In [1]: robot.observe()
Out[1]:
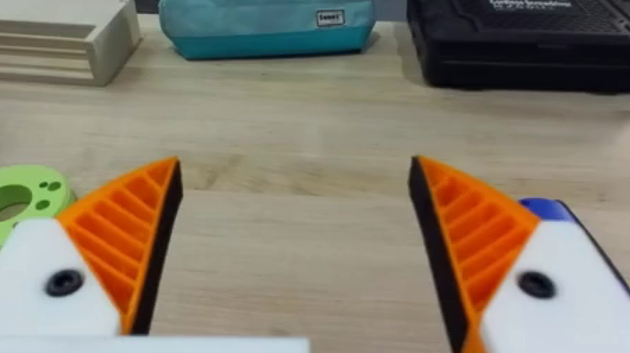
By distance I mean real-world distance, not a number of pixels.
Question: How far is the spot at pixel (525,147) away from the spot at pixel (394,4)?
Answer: My estimate is 1109mm.

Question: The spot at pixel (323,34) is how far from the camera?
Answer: It's roughly 551mm from the lens.

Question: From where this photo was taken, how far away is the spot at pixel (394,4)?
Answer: Approximately 1460mm.

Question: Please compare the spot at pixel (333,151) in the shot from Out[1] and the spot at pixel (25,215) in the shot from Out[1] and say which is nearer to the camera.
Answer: Closer: the spot at pixel (25,215) in the shot from Out[1]

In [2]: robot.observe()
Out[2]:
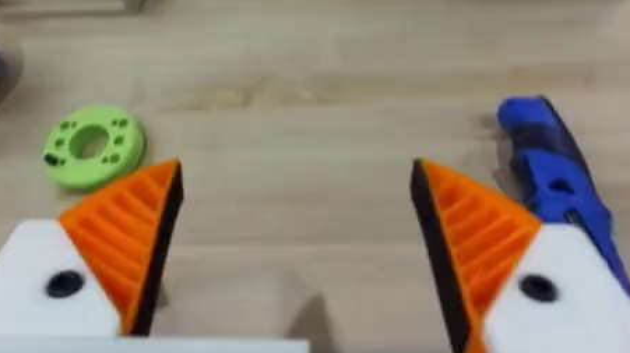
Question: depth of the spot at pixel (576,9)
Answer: Roughly 504mm.

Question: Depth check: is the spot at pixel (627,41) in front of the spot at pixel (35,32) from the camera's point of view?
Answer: Yes.

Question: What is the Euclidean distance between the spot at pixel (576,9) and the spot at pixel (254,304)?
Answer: Somewhere around 415mm.

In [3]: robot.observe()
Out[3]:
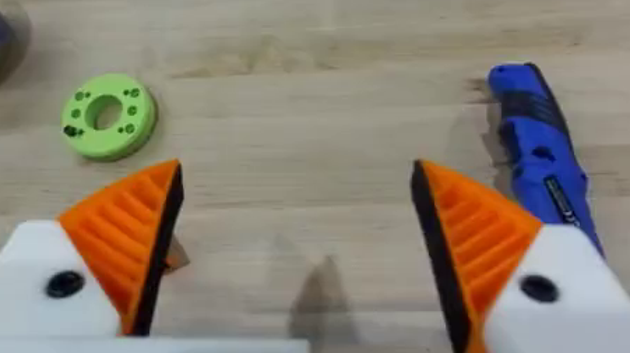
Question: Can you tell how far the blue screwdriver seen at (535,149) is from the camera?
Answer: I'd estimate 420mm.

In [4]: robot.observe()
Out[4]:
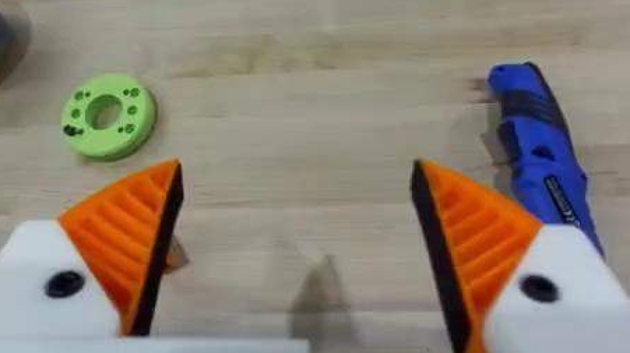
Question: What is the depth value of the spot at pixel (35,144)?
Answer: Close to 497mm.

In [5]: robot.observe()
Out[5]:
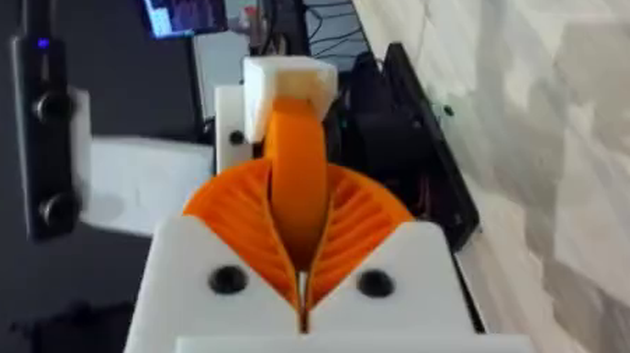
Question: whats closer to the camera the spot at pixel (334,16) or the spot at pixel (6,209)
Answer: The spot at pixel (6,209).

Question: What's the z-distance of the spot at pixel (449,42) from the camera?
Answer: Approximately 406mm.

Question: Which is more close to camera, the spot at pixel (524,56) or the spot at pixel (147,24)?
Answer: That would be the spot at pixel (524,56).

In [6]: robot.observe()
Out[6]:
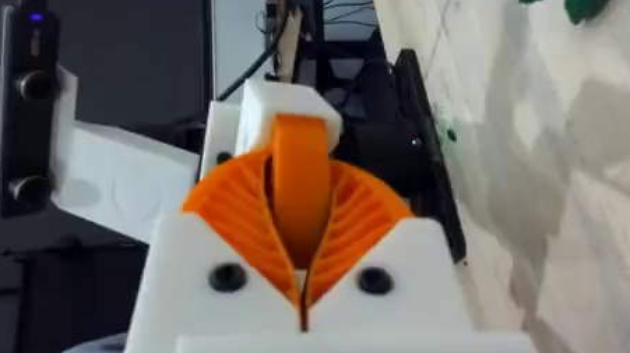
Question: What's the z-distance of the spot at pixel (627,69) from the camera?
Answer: It's 228mm away.

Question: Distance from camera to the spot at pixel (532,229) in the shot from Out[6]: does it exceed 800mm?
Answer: No.

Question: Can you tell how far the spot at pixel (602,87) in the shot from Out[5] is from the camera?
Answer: Close to 260mm.

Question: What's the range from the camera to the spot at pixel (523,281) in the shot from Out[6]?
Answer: About 323mm.

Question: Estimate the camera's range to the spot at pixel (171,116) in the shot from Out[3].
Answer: I'd estimate 495mm.

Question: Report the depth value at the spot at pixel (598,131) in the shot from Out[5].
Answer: About 268mm from the camera.

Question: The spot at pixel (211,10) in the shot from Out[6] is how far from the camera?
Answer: Estimated at 2886mm.

